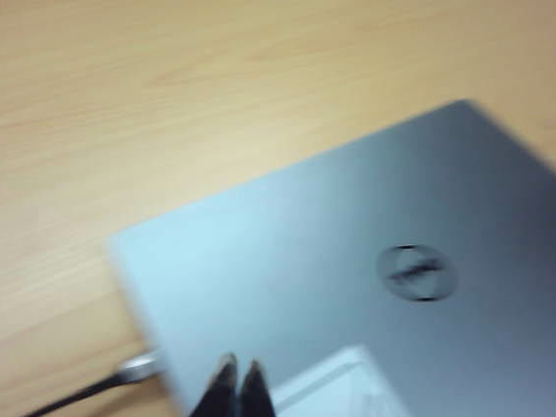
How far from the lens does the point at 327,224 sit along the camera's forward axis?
0.301 m

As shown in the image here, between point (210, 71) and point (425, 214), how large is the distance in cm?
24.5

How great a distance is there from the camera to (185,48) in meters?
0.448

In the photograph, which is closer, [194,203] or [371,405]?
[371,405]

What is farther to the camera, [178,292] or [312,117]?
[312,117]

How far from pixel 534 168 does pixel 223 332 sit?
0.265m

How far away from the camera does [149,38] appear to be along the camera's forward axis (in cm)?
45.6

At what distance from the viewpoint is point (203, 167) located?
0.355 metres

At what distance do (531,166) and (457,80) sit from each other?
0.447ft

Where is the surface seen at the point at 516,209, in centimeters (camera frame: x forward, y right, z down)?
(31.8, 17.0, 0.1)

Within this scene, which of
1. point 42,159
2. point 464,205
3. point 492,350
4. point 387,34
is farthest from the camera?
point 387,34

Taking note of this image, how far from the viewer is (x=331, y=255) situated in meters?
0.287

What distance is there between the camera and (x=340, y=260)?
0.935 feet

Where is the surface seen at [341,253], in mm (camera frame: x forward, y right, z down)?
(288, 41, 29)

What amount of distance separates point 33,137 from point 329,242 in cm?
25.4

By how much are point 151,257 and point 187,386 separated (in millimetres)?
82

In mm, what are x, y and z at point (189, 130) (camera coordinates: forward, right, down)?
(378, -75, -66)

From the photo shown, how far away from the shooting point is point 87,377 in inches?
10.09

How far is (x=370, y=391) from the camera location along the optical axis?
23.9cm

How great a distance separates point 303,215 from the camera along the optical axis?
0.999 ft

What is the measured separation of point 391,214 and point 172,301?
0.156 meters

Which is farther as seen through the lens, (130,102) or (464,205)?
(130,102)

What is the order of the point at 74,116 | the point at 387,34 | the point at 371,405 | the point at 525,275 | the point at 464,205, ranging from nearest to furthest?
the point at 371,405 → the point at 525,275 → the point at 464,205 → the point at 74,116 → the point at 387,34
